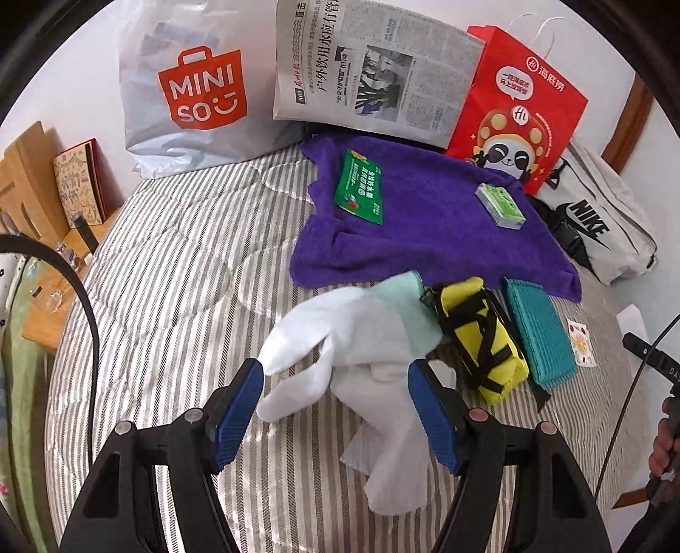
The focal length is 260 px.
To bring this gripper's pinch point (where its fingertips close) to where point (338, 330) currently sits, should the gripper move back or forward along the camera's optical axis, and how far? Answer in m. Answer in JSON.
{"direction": "forward", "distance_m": 0.021}

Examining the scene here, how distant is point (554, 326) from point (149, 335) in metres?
0.373

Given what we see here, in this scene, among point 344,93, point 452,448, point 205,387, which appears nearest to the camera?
point 452,448

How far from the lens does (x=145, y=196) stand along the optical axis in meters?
0.236

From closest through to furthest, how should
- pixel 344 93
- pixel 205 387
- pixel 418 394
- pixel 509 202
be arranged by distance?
pixel 418 394 → pixel 205 387 → pixel 344 93 → pixel 509 202

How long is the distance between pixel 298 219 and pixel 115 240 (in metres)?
0.202

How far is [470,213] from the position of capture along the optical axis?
303 millimetres

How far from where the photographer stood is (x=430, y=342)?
0.563ft

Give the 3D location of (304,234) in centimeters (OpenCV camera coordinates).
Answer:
(-2.1, -4.2, 17.5)

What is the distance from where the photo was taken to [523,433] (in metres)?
0.063

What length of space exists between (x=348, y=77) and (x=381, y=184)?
0.149 metres

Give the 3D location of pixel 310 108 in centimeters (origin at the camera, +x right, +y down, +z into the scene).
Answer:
(-2.8, -20.2, 22.9)

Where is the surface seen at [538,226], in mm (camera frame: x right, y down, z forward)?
(303, -103, 294)

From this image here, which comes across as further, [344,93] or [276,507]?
[344,93]

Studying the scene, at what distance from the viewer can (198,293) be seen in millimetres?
186

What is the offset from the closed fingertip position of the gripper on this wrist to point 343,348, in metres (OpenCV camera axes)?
(0.005, -0.004, 0.019)

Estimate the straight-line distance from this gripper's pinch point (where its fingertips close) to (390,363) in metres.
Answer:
0.036

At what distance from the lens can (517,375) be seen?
0.162 metres

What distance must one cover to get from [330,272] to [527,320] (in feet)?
0.610

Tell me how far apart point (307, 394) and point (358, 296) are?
6.9 cm

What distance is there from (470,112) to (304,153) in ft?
0.819

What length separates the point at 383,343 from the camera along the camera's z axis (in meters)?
0.151

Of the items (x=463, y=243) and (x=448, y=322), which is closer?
(x=448, y=322)

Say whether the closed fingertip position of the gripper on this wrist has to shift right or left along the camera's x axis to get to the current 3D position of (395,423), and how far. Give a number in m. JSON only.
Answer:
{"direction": "right", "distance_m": 0.034}

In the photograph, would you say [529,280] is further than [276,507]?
Yes

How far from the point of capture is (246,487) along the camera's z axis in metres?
0.119

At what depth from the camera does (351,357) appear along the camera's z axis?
0.148 metres
